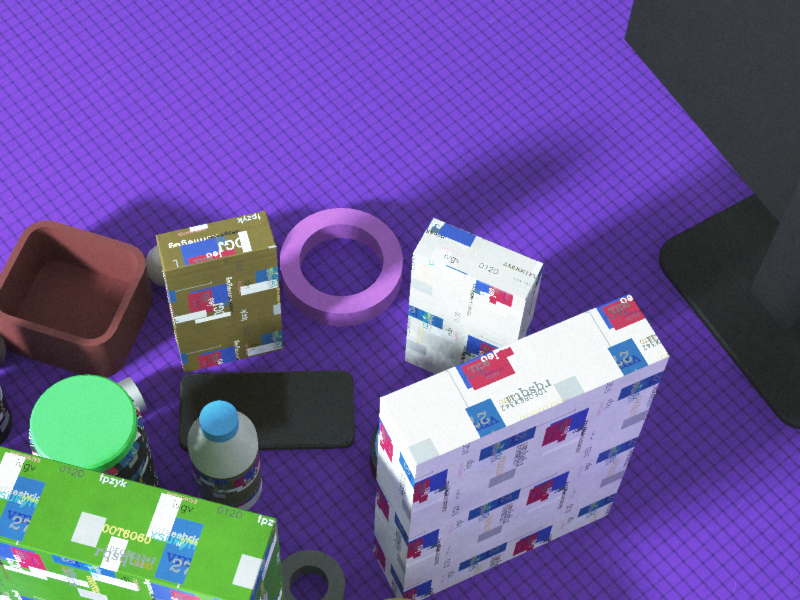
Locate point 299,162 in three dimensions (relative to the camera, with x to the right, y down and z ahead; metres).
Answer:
(-0.096, -0.131, 1.510)

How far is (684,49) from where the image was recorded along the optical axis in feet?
4.617

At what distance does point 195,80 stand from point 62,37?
0.144 meters

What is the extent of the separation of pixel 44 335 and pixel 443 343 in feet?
1.111

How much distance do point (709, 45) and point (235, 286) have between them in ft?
1.504

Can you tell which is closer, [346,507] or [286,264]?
[346,507]

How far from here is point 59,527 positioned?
1030 millimetres

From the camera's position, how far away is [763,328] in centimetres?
142.5

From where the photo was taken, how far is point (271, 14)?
1.597 meters

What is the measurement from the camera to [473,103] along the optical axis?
1551mm

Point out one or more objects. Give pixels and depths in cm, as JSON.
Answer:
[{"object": "phone", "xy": [278, 406], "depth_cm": 137.3}, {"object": "box", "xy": [223, 290], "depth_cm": 129.2}]

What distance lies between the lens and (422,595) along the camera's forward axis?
1.291 metres

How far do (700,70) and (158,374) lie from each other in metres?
0.548

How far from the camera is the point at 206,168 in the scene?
150.3 cm

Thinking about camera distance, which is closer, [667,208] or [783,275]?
[783,275]

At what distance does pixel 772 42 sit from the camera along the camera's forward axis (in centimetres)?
128.2

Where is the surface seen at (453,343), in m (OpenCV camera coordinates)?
(0.045, 0.037, 1.340)
